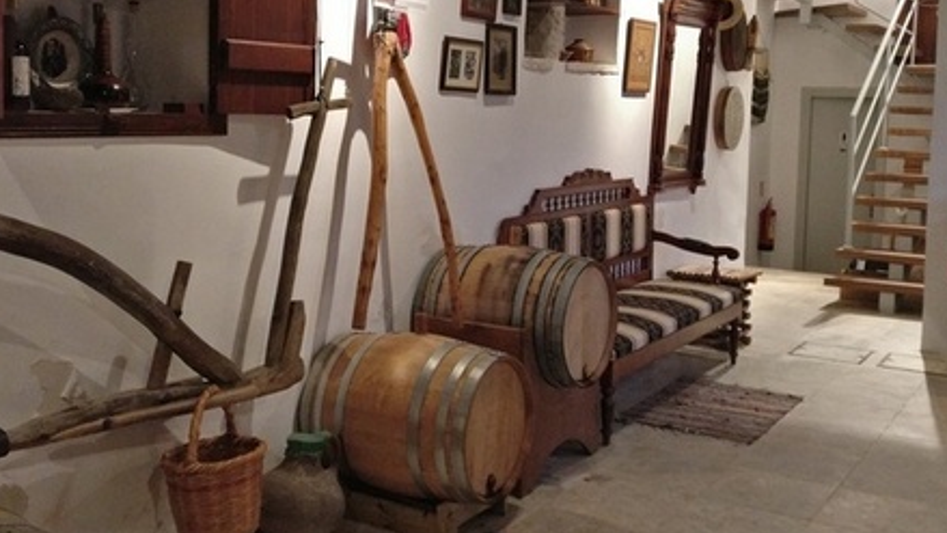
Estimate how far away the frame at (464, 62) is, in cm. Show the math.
Endpoints: (461, 37), (461, 93)
True span ~ 23.4 cm
Span in pixels = 93 - 37 = 56 px
Focal length ~ 1050 px
Depth = focal length * true span / span in pixels = 1050 * 23.4 / 56 = 438.8 cm
